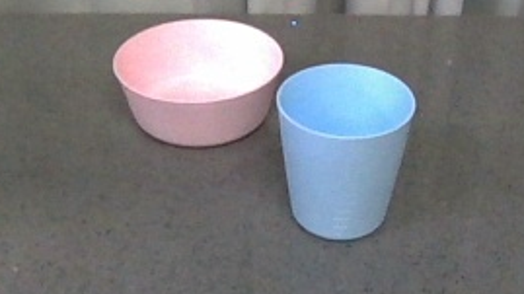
To grasp the cup at [345, 113], the gripper must open about 65 mm.
Taking its longest dimension, the cup at [345, 113] measures about 103 mm.
Between the cup at [345, 113] and the pink bowl at [195, 74], the lens is nearest to the cup.
Straight-line distance, the cup at [345, 113] to the pink bowl at [195, 74]: 168 mm.
